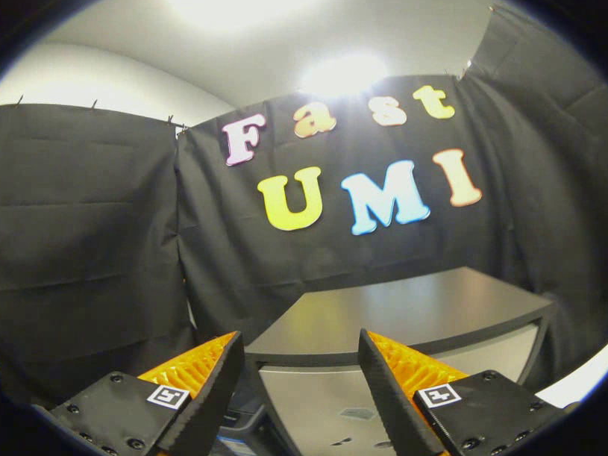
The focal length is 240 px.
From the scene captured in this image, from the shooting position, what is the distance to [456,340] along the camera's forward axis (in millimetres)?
203

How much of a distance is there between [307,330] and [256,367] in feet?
0.314

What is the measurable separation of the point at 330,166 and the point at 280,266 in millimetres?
593

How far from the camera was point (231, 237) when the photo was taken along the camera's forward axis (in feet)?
3.870

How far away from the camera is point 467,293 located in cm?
30.3

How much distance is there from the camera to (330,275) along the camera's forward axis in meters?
1.075

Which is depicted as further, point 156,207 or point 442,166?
point 156,207

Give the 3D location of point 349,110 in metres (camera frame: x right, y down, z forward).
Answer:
(0.234, -0.706, 1.128)

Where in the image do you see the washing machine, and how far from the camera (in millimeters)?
(337, 410), 234 millimeters

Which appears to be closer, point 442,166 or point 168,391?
point 168,391

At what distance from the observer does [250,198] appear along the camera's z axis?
1.208 m

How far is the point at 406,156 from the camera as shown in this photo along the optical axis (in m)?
1.024

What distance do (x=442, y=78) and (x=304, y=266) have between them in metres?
1.512

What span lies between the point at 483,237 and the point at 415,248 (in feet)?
1.117

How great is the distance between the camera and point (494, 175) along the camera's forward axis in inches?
34.53

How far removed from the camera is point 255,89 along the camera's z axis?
258.3cm

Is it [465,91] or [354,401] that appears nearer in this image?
[354,401]

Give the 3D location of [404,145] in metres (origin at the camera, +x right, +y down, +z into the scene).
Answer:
(0.475, -0.457, 1.033)
